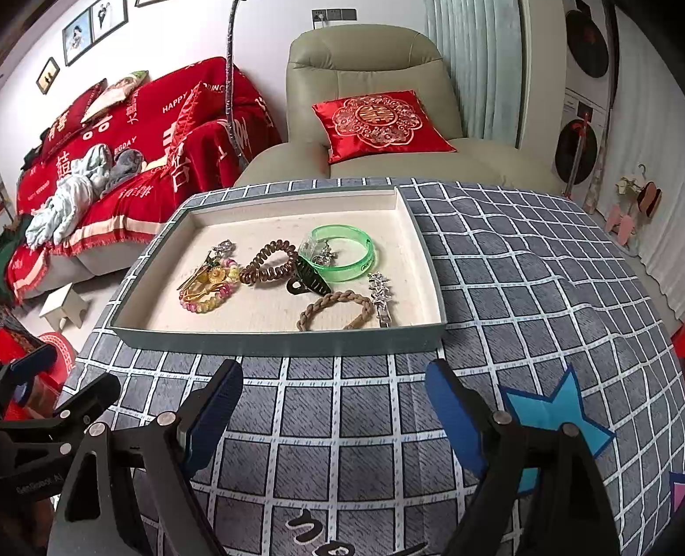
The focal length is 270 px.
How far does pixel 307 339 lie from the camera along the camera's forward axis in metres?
0.174

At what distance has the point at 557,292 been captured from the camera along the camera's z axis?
21.6 centimetres

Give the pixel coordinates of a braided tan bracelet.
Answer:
[336,311]

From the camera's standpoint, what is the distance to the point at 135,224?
0.803m

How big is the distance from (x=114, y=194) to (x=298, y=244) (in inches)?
46.27

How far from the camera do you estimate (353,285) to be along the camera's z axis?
24.0cm

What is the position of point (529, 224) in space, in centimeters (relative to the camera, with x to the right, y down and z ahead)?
(26.8, -8.0, 31.4)

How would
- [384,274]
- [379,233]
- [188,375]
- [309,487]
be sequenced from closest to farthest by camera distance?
[309,487]
[188,375]
[384,274]
[379,233]

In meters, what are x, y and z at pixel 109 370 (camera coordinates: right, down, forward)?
(-0.234, 0.089, 0.184)

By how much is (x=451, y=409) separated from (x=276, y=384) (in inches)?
5.23

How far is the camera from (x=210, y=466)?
131 mm

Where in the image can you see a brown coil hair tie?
(270, 263)

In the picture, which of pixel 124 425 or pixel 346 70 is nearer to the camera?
pixel 124 425

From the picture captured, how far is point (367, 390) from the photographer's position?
0.565ft

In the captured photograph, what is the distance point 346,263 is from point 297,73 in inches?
44.02

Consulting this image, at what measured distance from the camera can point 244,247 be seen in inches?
11.59

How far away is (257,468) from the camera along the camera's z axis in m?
0.133

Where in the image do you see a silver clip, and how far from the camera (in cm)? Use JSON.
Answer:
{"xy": [381, 298], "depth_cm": 22.2}

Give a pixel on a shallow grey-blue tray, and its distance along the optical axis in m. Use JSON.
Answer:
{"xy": [275, 341], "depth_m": 0.176}

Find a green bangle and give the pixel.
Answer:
(343,252)

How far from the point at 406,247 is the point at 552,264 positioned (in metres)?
0.187
